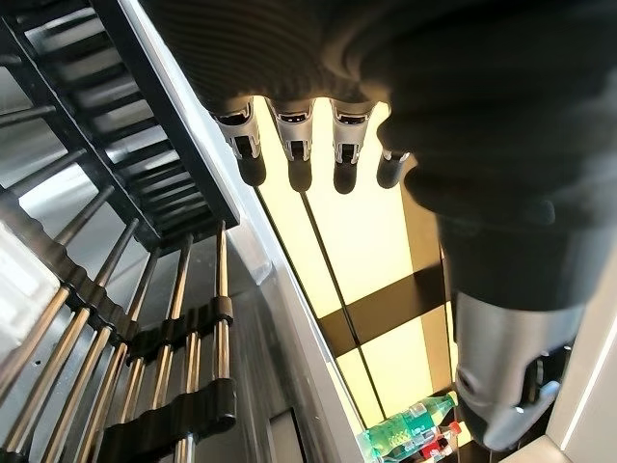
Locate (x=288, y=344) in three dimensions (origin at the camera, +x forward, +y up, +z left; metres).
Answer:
(0.268, -0.086, 0.022)

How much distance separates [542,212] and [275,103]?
0.275 feet

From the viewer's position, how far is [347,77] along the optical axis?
0.061 meters

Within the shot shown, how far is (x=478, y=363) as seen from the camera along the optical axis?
65mm

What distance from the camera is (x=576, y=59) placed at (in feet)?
0.110

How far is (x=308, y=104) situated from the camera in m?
0.110

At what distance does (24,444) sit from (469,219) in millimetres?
154

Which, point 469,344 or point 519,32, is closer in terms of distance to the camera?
point 519,32

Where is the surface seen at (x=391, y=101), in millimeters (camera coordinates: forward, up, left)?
(53, 26, -14)

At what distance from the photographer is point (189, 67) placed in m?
0.075

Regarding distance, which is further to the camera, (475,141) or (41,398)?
(41,398)

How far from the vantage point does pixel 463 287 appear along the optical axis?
2.35 inches

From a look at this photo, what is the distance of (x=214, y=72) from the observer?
73 mm

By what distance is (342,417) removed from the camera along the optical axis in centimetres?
21.2

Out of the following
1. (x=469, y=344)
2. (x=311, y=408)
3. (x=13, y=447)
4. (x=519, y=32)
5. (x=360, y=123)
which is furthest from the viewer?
(x=311, y=408)

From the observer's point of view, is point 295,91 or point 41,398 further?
point 41,398

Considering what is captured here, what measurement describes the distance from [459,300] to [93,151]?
0.962 feet

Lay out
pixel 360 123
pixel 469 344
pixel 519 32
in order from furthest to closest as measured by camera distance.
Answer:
pixel 360 123 → pixel 469 344 → pixel 519 32

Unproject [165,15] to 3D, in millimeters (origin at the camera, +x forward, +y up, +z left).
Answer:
(61, 47, 30)

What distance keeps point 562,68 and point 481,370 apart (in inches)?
2.23

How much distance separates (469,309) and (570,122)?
0.119ft

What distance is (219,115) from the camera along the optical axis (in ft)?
0.377
